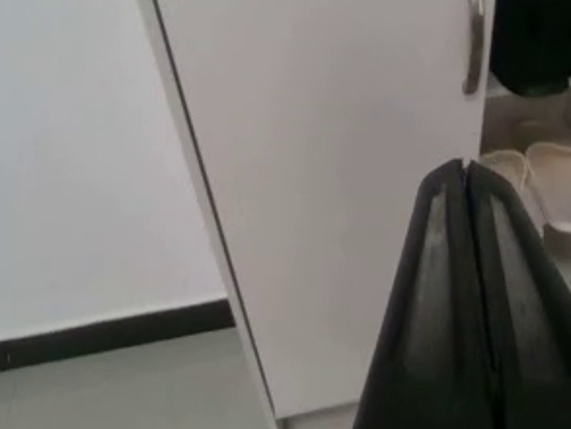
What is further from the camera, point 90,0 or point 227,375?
point 227,375

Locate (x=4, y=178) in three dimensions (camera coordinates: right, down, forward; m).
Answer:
(-0.322, -0.043, 0.829)

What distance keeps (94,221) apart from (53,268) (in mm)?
103

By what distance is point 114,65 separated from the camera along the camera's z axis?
735mm

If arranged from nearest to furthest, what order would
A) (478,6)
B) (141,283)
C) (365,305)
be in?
1. (478,6)
2. (365,305)
3. (141,283)

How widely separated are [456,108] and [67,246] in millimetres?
607

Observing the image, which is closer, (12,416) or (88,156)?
(88,156)

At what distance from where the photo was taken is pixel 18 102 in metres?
0.759

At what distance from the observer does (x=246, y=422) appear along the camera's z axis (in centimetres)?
95.2

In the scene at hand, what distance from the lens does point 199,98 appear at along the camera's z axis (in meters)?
0.457

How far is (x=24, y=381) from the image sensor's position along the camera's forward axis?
3.433 ft

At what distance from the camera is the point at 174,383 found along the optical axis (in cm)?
100.9

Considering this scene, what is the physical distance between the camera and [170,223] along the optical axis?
2.960 feet

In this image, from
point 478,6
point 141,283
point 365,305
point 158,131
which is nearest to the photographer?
point 478,6

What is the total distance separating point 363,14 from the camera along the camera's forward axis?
1.398 feet

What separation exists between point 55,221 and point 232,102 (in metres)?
0.496

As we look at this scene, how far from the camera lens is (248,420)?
95.2 centimetres

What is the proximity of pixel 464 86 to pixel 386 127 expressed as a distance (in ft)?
0.223

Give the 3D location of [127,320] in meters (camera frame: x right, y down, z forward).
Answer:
(-0.229, 0.159, 1.021)

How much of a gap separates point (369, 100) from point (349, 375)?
0.376 meters

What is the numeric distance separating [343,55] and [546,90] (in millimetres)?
223

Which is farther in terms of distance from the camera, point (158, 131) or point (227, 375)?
point (227, 375)

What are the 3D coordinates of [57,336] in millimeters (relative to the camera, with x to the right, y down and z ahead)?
(-327, 179, 1024)
